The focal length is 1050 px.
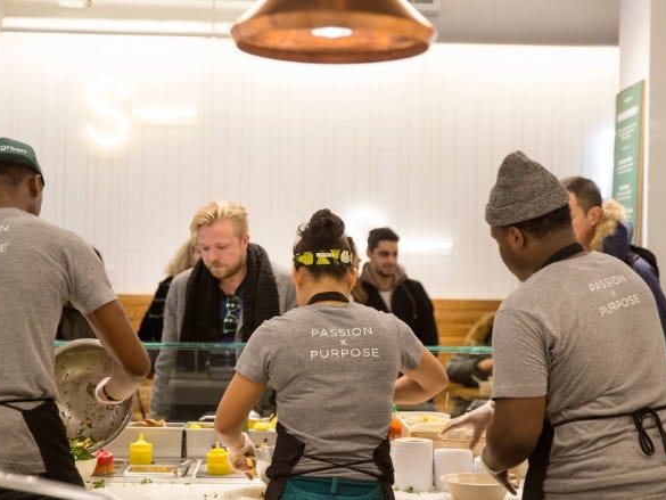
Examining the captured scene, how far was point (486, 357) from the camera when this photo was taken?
3.83m

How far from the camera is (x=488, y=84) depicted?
8225mm

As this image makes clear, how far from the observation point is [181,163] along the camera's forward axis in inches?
322

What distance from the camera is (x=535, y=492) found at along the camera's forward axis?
2.38 meters

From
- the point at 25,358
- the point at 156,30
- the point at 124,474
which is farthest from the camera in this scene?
the point at 156,30

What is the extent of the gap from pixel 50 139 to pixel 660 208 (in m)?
4.53

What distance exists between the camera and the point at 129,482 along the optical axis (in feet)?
10.8

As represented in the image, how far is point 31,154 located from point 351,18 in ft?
2.99

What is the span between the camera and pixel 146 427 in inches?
142

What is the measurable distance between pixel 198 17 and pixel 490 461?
625cm

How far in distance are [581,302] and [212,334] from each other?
8.34ft

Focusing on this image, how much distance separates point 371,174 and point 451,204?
26.5 inches

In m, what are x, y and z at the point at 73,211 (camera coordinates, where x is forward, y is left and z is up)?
(8.10, 2.01, 0.30)

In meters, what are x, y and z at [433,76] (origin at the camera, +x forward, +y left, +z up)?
(8.23, -0.79, 1.36)

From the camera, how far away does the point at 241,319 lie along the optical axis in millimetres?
4492

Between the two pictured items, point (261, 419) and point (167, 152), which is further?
point (167, 152)

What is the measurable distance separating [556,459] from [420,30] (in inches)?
48.4

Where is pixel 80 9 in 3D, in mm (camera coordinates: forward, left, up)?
(8010, 1937, 1841)

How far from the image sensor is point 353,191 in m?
8.24

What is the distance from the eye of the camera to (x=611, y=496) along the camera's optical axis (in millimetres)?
2269

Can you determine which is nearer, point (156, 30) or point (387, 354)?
point (387, 354)

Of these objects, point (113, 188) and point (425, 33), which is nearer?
point (425, 33)

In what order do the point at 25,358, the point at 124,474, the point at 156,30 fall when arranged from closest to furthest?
the point at 25,358
the point at 124,474
the point at 156,30
